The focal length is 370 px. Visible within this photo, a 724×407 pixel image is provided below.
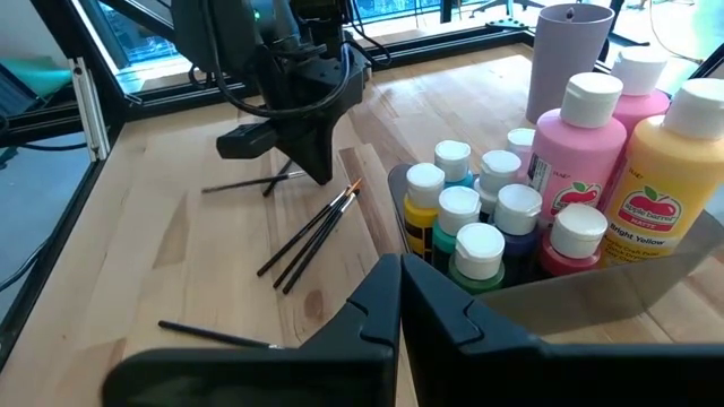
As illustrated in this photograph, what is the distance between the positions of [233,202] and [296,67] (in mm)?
174

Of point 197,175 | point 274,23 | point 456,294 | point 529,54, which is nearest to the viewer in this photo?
point 456,294

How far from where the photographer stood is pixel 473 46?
2.256 ft

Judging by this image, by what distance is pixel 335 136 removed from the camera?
0.511 metres

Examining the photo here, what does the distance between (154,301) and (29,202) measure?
29.0cm

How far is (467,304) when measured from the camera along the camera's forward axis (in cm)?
7.1

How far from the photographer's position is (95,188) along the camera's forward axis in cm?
46.8

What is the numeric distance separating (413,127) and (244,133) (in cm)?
25.2

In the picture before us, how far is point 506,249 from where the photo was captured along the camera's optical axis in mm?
241

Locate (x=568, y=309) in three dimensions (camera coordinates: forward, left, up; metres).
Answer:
(0.245, -0.134, -0.071)

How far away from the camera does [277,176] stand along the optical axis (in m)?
0.443

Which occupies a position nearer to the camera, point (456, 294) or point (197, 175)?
point (456, 294)

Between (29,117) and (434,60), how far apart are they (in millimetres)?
700

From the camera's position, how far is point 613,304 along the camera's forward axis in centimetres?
25.4

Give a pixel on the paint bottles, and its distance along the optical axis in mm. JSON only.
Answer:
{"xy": [577, 124], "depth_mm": 214}

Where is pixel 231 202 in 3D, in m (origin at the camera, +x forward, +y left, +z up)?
(0.420, 0.159, 0.001)

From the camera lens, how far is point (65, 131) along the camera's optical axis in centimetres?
58.3

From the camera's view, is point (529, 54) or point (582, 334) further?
point (529, 54)
